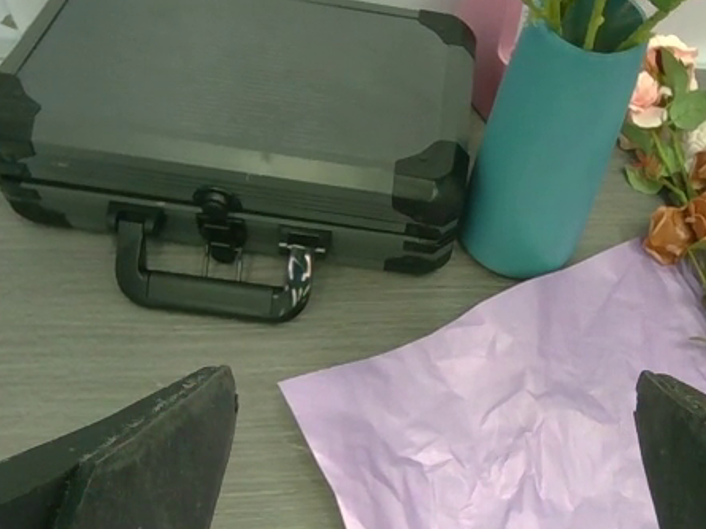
(1) Taking the black hard-shell carrying case at x=224, y=115 as the fixed target, in which direction, right or left, must the tall teal-blue cylindrical vase travel within the frame? Return JSON.
Solution: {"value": "left"}
(2) Looking at the picture, would you say the crinkled lilac wrapping paper at x=471, y=436 is left or right of the black hard-shell carrying case at x=224, y=115? Return JSON.
Solution: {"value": "right"}
